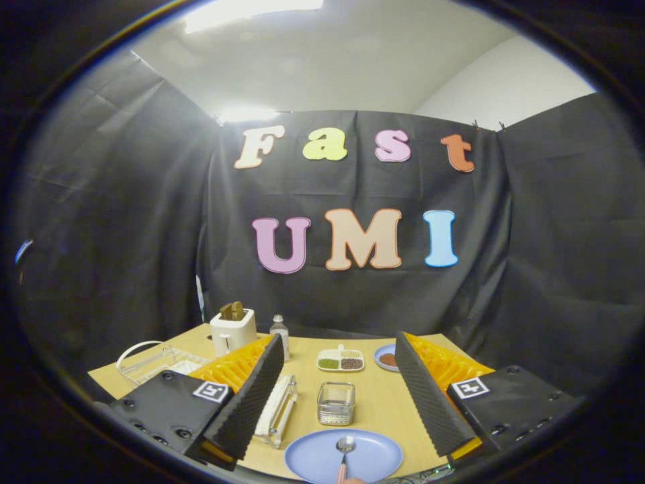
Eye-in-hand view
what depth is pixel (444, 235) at That's 961 millimeters.
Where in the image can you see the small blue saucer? (386, 358)
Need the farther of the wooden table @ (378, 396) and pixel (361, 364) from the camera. Pixel (361, 364) is further.
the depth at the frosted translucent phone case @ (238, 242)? No frosted translucent phone case in view, so I can't say.
